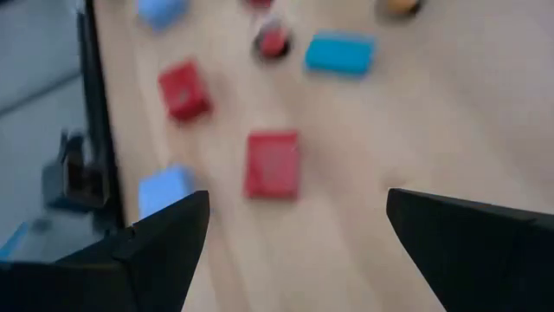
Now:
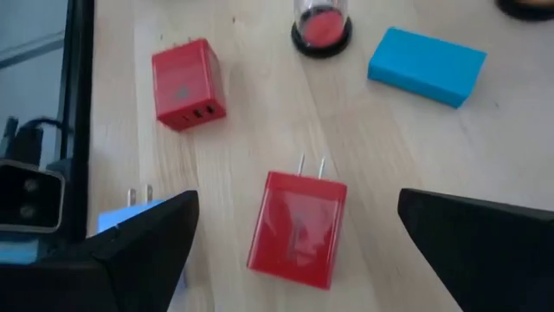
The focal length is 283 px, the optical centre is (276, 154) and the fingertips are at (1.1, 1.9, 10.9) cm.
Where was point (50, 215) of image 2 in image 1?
[99, 194]
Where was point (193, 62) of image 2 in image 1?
[187, 77]
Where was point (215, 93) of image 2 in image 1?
[205, 93]
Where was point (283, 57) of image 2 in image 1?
[248, 64]
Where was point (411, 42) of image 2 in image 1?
[327, 42]
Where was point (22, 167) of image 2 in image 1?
[75, 164]
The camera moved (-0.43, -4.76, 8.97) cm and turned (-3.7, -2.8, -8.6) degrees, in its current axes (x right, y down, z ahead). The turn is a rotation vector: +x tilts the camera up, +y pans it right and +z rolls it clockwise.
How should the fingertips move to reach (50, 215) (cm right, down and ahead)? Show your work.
Same point in image 1: (99, 194)
Lens distortion: small
Corrected for the turn = (99, 194) rotated by (3.7, 2.8, 8.6) degrees = (116, 150)
Shift in x = 116 - 50 = 66 px
Pixels from centre = 116 - 276 = -160 px
Depth = (focal length × move right - pixels from centre × move ahead) / shift = (283 × (-0.43) - (-160) × 8.97) / 66 = (-121.69 - (-1435.2)) / 66 = 1313.51 / 66 = 19.9 cm
Right of the camera ≈ -16.1 cm
Down from the camera ≈ 4.3 cm
Offset = (right, down, depth) - fingertips = (-16.1, 4.3, 19.9) - (1.1, 1.9, 10.9) = (-17.2, 2.4, 9.0) cm
Is that point where the fingertips would close? no
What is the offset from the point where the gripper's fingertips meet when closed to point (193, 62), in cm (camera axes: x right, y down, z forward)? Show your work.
Same point in image 1: (187, 77)
Lens distortion: small
Corrected for the turn = (187, 77) rotated by (3.7, 2.8, 8.6) degrees = (214, 47)
Shift in x = 214 - 193 = 21 px
Pixels from centre = 214 - 276 = -62 px
Depth = (focal length × move right - pixels from centre × move ahead) / shift = (283 × (-0.43) - (-62) × 8.97) / 21 = (-121.69 - (-556.14)) / 21 = 434.45 / 21 = 20.7 cm
Right of the camera = (x - centre x) × depth / focal length = (193 - 276) × 20.7 / 283 = -6.1 cm
Down from the camera = (y - centre y) × depth / focal length = (62 - 154) × 20.7 / 283 = -6.7 cm
Offset = (right, down, depth) - fingertips = (-6.1, -6.7, 20.7) - (1.1, 1.9, 10.9) = (-7.2, -8.6, 9.8) cm
Is that point where the fingertips would close? no
